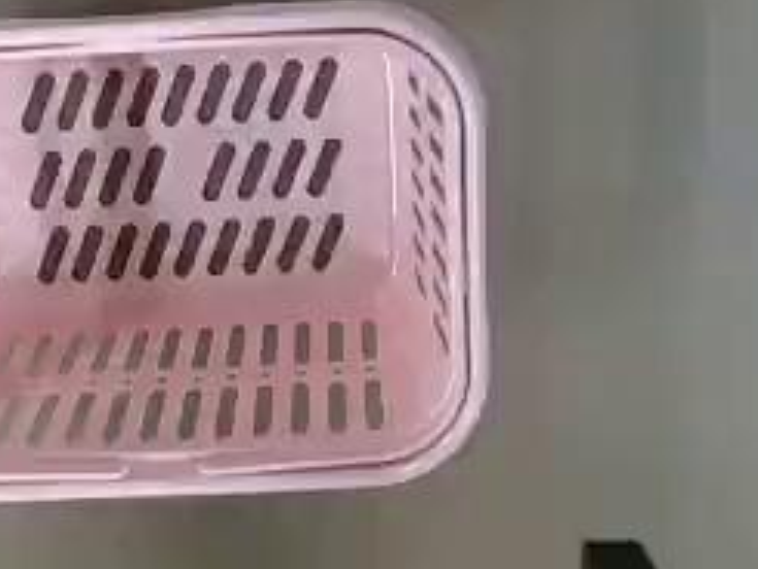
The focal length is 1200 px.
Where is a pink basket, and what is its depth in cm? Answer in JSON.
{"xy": [125, 258], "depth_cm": 63.3}
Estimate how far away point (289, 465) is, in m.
0.487
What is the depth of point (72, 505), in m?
0.666
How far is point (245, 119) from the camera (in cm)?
61.4
